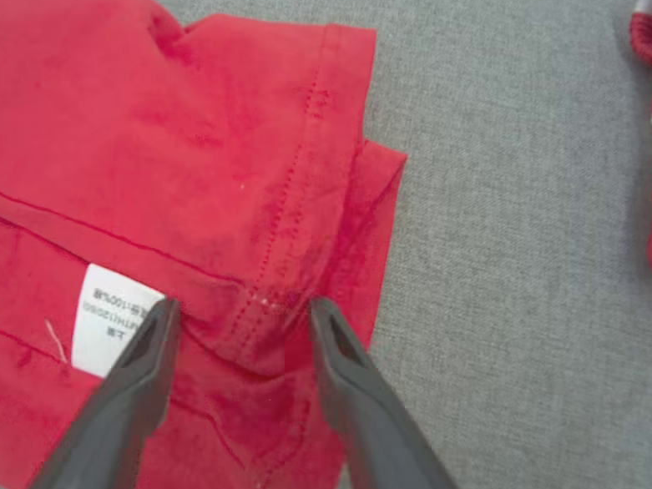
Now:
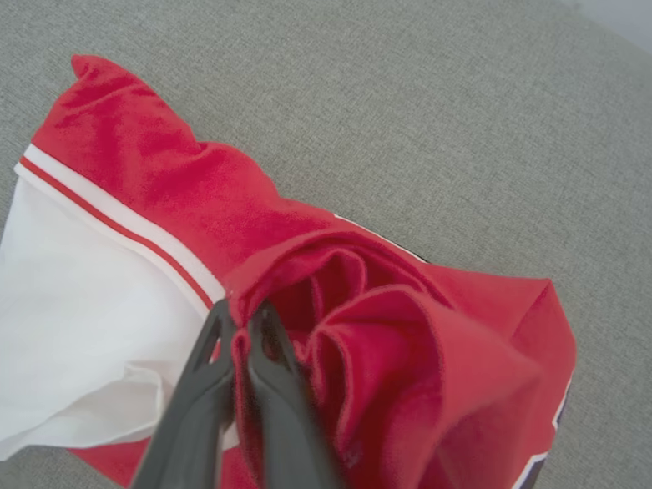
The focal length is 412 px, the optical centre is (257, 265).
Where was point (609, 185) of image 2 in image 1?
out of view
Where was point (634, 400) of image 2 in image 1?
[408, 29]
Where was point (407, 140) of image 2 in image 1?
out of view
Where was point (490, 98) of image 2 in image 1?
out of view
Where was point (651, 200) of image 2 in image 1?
out of view
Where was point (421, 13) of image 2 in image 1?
out of view
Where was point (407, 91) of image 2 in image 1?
out of view
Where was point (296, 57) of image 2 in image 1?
out of view
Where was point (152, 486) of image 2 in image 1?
on the gripper
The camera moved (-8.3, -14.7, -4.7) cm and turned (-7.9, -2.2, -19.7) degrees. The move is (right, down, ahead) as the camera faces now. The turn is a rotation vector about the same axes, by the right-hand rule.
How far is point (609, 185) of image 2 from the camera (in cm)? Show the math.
Same point in image 1: out of view, so can't triangulate
Depth by eye ≈ 21.5 cm
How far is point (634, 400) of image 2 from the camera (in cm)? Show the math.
Same point in image 1: (408, 29)
Lens distortion: too large to triangulate
Depth by eye ≈ 18.5 cm
